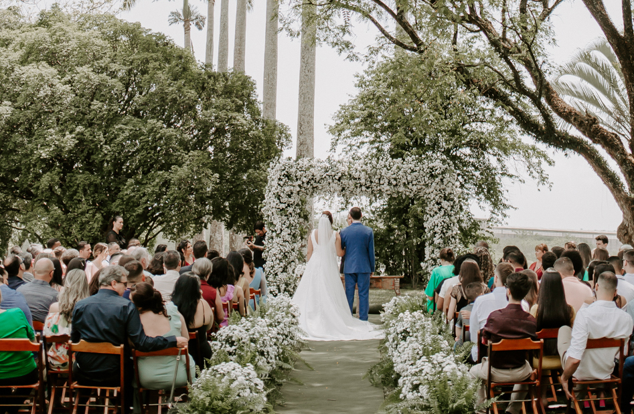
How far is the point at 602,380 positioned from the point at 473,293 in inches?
79.8

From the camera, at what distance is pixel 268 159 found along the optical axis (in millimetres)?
21908

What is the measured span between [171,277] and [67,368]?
1.66 meters

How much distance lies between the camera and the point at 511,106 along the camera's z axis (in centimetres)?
1485

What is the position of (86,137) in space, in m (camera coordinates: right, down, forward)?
(-6.19, -1.87, 19.98)

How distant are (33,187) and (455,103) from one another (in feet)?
37.8

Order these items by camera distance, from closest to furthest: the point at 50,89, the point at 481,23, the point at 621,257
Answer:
the point at 621,257 → the point at 481,23 → the point at 50,89

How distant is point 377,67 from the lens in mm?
22312

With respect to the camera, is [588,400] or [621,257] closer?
[588,400]

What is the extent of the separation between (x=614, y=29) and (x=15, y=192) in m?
16.0

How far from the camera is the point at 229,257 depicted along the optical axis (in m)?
10.2

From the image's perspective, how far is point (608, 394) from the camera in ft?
22.1

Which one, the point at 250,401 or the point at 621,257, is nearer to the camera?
the point at 250,401

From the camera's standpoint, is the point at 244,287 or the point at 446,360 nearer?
the point at 446,360

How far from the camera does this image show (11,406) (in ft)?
21.5

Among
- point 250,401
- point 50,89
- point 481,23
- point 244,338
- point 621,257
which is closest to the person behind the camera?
point 250,401

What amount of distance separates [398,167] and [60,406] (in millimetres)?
10743

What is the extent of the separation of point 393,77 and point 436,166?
2.30 m

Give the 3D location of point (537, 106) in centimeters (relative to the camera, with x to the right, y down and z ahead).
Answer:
(450, -205, 1463)

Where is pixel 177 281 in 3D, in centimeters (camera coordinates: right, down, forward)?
(-139, 75, 740)

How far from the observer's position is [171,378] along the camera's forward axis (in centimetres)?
659

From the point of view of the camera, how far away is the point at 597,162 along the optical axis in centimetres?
1483

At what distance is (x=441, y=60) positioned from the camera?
1276 cm
